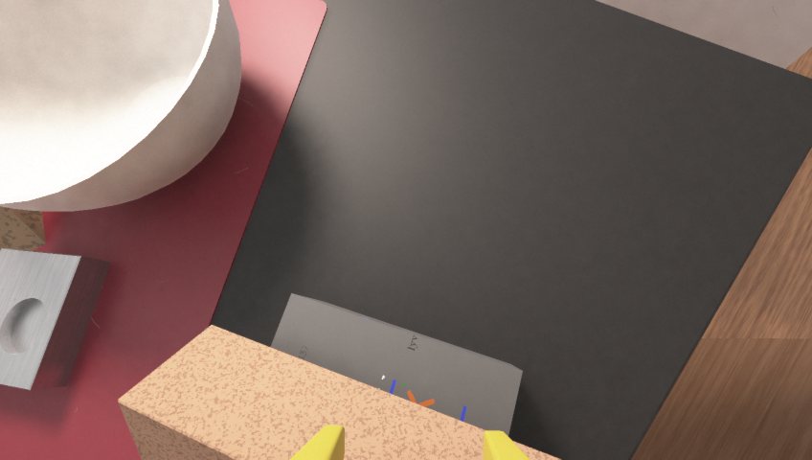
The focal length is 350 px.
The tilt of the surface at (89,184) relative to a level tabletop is 84°.
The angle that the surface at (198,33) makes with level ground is 47°.
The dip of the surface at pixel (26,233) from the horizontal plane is 43°.
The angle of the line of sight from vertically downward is 20°.
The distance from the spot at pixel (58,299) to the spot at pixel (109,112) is 13.6 cm.
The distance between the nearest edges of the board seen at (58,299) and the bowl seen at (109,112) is 2.9 cm.
